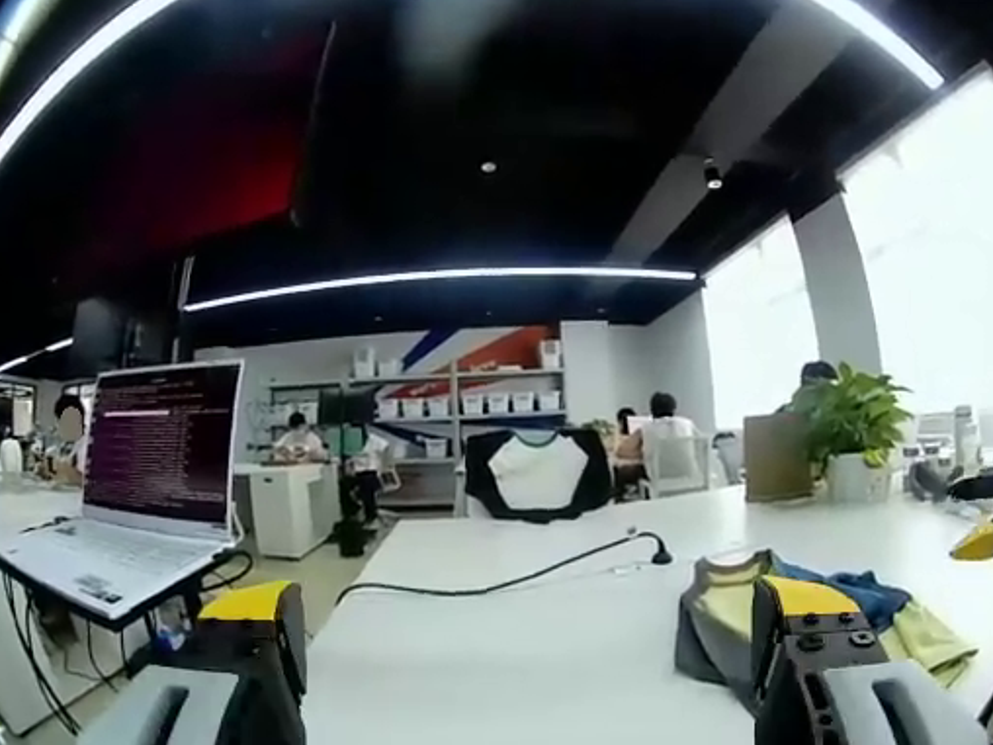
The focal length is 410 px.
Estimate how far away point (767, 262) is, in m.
3.24
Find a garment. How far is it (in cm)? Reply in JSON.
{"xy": [546, 482], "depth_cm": 130.2}
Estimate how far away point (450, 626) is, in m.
0.47
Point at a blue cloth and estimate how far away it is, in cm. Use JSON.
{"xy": [859, 589], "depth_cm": 31.9}
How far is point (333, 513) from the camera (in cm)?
369.7
